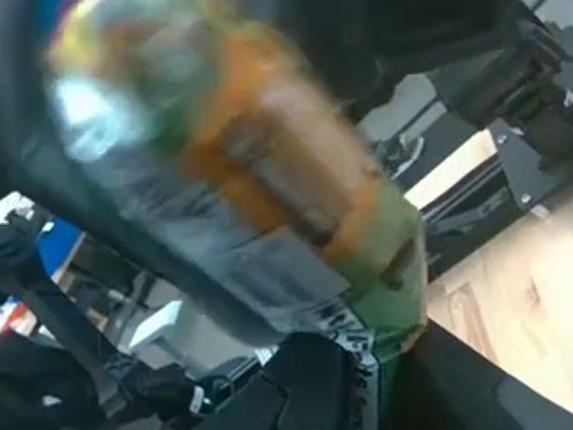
Operator: In terms of distance from the camera, does pixel x=115, y=407 exceed pixel x=492, y=429?
A) No B) Yes
Robot: B
Operator: Where along the depth axis is pixel x=216, y=55, counting from the camera?
A) 69 millimetres B) 8 millimetres C) 16 millimetres D) 33 millimetres
Robot: A
Operator: How long would a straight line from the multicoloured granola bar @ x=252, y=170 to pixel x=384, y=204 be?
Robot: 20 millimetres
Operator: Is distance camera to pixel x=384, y=204 smaller than 200 millimetres?
A) No B) Yes
Robot: B
